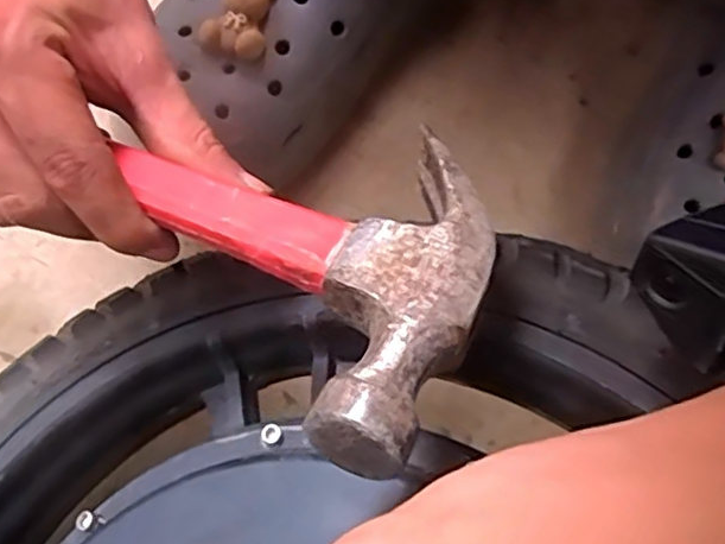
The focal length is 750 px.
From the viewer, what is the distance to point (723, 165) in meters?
0.373

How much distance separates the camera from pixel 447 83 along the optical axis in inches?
17.15

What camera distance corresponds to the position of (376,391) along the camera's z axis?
0.564 feet

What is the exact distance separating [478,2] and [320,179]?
155 millimetres

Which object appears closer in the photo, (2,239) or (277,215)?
(277,215)

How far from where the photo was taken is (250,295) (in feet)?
0.890

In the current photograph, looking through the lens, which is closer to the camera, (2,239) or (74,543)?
(74,543)

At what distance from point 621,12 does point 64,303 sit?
0.368 m

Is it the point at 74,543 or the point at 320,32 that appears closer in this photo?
the point at 74,543

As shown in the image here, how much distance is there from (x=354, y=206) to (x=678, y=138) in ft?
0.544

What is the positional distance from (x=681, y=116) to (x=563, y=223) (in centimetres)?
7.8

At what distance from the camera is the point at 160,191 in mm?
221

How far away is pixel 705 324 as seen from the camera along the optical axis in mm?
177

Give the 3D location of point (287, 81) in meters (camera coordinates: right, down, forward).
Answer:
(-0.038, -0.095, 0.368)

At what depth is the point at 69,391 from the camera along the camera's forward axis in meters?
0.274

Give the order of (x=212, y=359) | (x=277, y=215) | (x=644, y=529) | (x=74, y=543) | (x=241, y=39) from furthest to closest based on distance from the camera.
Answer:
1. (x=241, y=39)
2. (x=212, y=359)
3. (x=74, y=543)
4. (x=277, y=215)
5. (x=644, y=529)

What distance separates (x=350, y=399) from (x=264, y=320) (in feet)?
0.346

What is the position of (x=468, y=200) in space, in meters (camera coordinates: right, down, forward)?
(0.029, -0.020, 0.210)

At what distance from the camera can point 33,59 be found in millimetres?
196

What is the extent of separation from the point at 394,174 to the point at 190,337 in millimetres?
181

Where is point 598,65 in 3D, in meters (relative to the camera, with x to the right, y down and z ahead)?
(0.139, -0.123, 0.454)

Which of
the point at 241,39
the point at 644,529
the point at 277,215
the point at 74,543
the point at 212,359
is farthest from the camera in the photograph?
the point at 241,39

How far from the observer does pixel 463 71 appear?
1.441 ft
